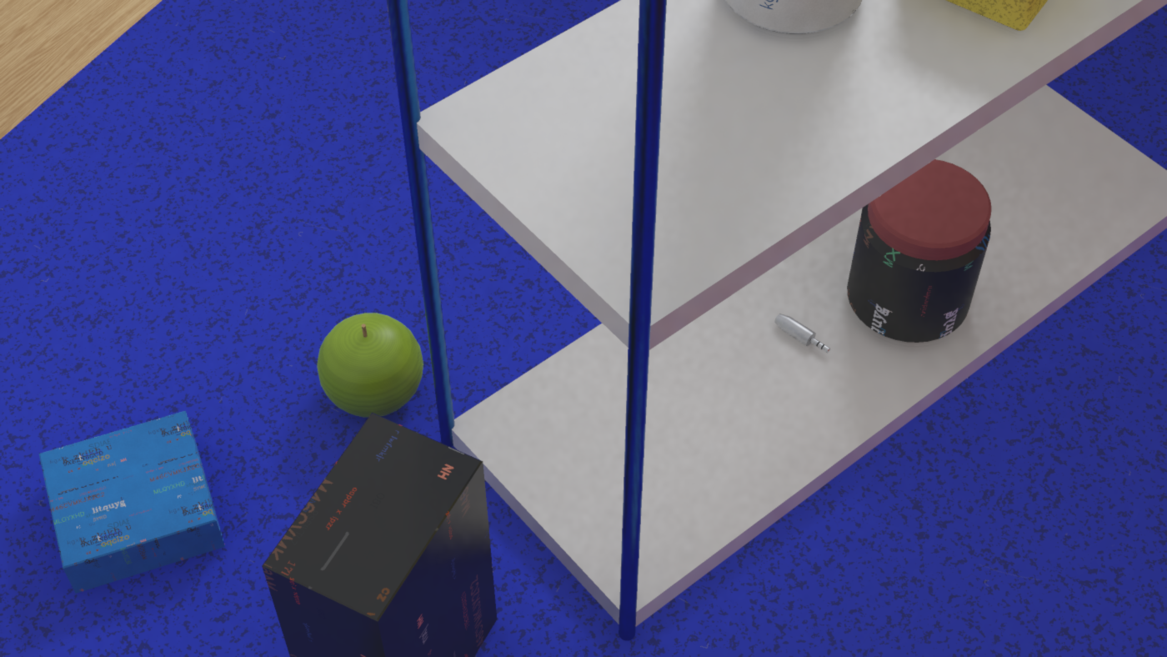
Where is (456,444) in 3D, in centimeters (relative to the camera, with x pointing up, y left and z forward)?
(-7.1, 7.7, 101.5)

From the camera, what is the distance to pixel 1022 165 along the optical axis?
3.736ft

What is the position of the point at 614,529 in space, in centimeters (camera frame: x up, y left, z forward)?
(-11.6, -1.8, 96.4)

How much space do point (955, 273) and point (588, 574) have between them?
0.282 meters

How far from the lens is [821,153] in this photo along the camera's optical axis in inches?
30.98

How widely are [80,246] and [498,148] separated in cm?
44.5

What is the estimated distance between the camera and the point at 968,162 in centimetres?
114.0

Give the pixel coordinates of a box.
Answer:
(388, 554)

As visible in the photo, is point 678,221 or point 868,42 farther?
point 868,42

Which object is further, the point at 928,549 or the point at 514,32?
the point at 514,32

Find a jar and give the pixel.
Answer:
(920, 253)

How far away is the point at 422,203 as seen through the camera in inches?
33.22

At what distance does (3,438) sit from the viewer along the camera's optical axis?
3.362ft

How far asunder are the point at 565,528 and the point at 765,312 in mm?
203

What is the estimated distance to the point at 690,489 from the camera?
98.0cm

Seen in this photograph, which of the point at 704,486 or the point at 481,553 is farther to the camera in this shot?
the point at 704,486

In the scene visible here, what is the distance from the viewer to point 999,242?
1.097 metres

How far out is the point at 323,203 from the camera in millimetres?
1142

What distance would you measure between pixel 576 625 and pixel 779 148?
314mm
